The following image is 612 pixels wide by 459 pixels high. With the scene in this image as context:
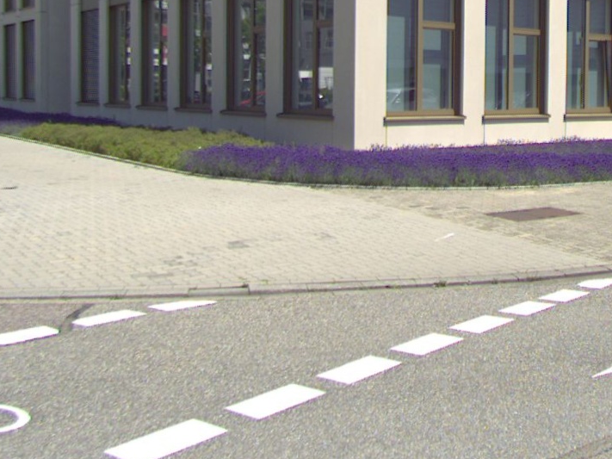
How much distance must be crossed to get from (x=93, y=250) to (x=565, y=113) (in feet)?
45.0

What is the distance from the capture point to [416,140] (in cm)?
1716

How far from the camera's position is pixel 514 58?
1911 centimetres

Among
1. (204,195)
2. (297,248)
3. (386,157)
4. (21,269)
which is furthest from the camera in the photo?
(386,157)

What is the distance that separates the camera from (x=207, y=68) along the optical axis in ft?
74.7

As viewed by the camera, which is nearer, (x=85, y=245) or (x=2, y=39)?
(x=85, y=245)

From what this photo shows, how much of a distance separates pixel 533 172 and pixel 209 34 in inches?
427

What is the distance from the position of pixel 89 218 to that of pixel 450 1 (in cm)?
1026

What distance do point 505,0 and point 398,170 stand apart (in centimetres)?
768

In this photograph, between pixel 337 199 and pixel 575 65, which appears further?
pixel 575 65

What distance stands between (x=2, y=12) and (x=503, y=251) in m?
33.5

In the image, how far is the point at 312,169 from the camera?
13.2 metres

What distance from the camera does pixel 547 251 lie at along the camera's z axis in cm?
874

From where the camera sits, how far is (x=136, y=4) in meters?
25.0

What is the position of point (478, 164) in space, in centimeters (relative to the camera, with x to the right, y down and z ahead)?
(270, -95, 1320)

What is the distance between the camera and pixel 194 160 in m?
14.5

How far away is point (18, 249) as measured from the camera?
8.88 metres

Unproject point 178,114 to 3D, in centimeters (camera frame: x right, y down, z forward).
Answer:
(-334, -294, 2306)

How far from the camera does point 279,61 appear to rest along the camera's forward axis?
18.5 metres

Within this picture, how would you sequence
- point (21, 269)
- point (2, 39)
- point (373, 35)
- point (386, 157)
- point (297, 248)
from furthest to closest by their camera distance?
point (2, 39) → point (373, 35) → point (386, 157) → point (297, 248) → point (21, 269)

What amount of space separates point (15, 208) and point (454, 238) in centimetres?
551

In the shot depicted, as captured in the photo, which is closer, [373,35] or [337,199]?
[337,199]

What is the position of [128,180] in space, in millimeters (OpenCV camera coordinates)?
(-2724, -761, 13765)
